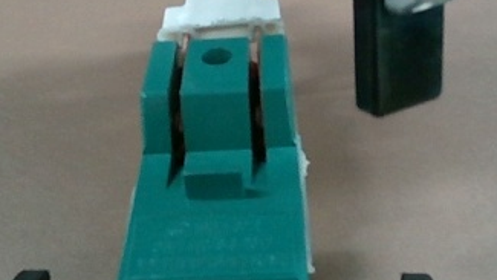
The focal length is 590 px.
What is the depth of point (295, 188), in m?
0.146
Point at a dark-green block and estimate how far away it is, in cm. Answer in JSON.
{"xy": [213, 277], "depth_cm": 12.7}
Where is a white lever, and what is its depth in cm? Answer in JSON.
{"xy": [222, 8], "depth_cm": 18.7}
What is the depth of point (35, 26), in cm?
28.6
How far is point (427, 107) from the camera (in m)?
0.219
